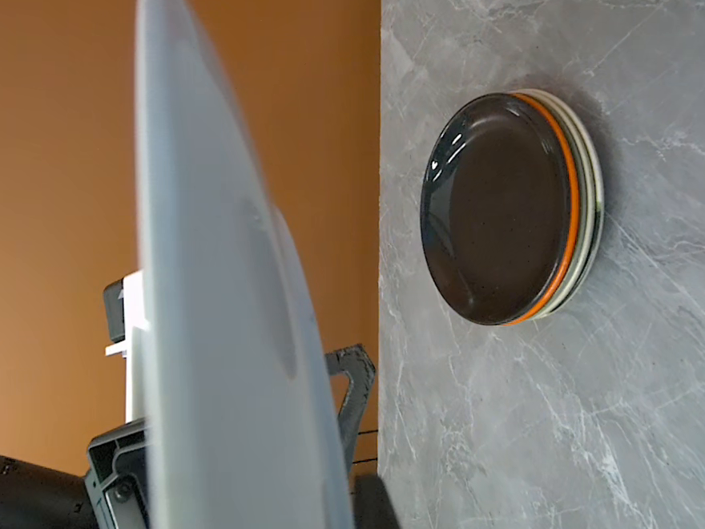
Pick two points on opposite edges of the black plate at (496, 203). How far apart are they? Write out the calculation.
Actual size ≈ 14.9 cm
Edge pixels: (477, 322), (516, 96)
Apparent size = √((516 - 477)² + (322 - 96)²) = 229 px
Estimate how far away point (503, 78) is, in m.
0.43
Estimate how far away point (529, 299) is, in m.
0.34
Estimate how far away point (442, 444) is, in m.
0.51
